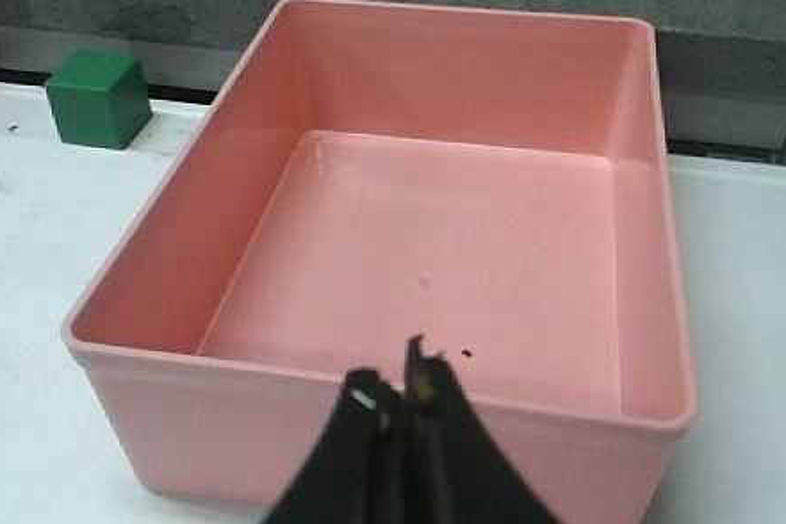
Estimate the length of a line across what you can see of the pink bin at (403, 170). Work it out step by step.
Actual size ≈ 23.5 cm
Edge pixels: (138, 217), (681, 297)
Apparent size = √((681 − 138)² + (297 − 217)²) = 549 px
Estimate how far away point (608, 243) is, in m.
0.524
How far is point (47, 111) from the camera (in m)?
0.650
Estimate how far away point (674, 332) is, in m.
0.343
